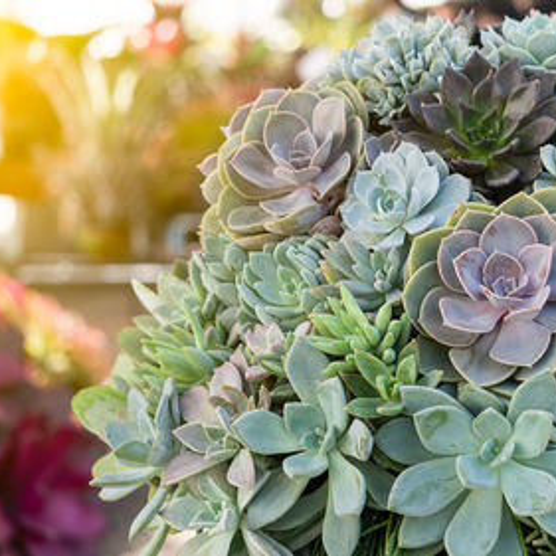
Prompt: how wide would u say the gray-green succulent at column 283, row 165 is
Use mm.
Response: 152 millimeters or so.

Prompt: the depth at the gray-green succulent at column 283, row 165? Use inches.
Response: 46.3 inches, roughly.

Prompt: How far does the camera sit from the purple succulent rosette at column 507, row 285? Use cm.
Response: About 108.7 centimeters from the camera.

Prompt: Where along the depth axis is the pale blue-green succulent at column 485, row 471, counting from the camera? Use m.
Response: 1.029 meters or so.

